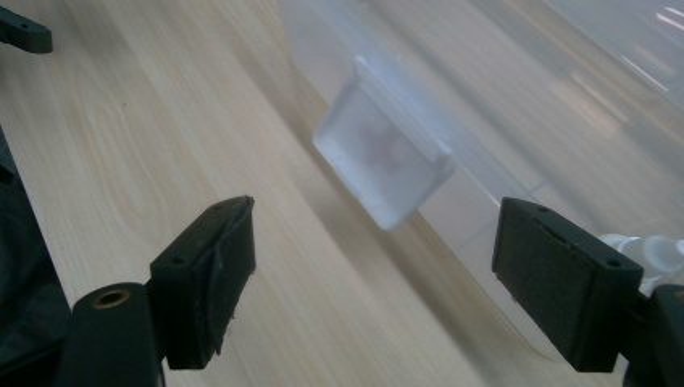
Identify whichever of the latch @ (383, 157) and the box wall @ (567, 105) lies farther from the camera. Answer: box wall
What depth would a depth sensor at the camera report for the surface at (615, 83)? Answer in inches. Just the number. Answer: 10.5
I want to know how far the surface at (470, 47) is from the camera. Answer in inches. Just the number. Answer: 11.1
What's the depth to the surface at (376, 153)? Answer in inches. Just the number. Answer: 6.9
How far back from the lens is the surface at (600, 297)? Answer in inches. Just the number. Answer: 2.6
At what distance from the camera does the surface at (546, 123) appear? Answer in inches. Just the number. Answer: 10.1
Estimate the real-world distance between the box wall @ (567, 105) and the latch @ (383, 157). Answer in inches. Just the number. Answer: 7.1
